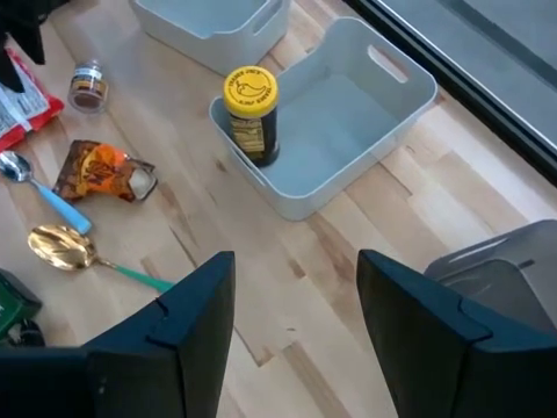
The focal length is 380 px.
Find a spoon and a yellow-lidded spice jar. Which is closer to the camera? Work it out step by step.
Spoon: at (13, 166), depth: about 42.7 cm
Yellow-lidded spice jar: at (251, 86), depth: about 33.3 cm
Depths: 33.3 < 42.7
Answer: yellow-lidded spice jar
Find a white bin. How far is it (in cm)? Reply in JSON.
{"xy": [348, 108], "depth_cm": 44.9}
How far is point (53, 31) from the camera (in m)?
0.53
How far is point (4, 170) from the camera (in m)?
0.43
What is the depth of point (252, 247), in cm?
39.2
